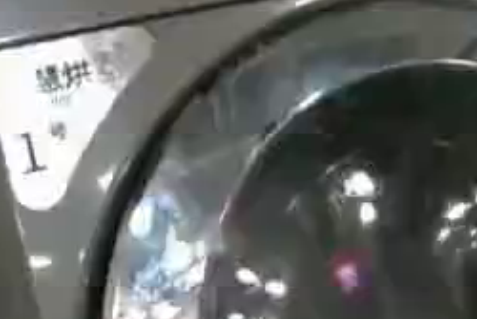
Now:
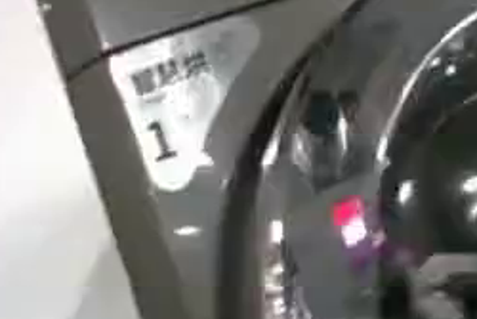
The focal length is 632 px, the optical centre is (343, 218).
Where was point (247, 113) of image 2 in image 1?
[129, 133]
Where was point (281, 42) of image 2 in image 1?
[173, 61]
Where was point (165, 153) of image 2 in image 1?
[33, 167]
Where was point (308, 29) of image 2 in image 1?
[207, 48]
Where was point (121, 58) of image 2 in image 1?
out of view
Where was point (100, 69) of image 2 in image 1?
out of view
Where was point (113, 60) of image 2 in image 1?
out of view
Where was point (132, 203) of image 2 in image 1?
out of view
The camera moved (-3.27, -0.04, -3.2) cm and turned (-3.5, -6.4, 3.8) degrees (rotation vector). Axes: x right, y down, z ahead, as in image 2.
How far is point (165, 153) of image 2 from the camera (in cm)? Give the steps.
Match in image 1: (33, 167)
Lens distortion: small
Without the rotation = (33, 167) rotated by (3.5, 6.4, -3.8) degrees = (111, 149)
Parallax in x = 111 - 165 = -54 px
Pixels from centre = 111 - 343 = -232 px
Depth = (focal length · move right - pixels from centre · move ahead) / parallax = (632 · (-3.27) - (-232) · (-3.2)) / (-54) = (-2066.64 - 742.4) / (-54) = -2809.04 / (-54) = 52.0 cm
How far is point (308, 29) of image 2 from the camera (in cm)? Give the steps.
Match in image 1: (207, 48)
Lens distortion: small
Without the rotation = (207, 48) rotated by (3.5, 6.4, -3.8) degrees = (265, 17)
Parallax in x = 265 - 308 = -43 px
Pixels from centre = 265 - 343 = -78 px
Depth = (focal length · move right - pixels from centre · move ahead) / parallax = (632 · (-3.27) - (-78) · (-3.2)) / (-43) = (-2066.64 - 249.6) / (-43) = -2316.24 / (-43) = 53.9 cm
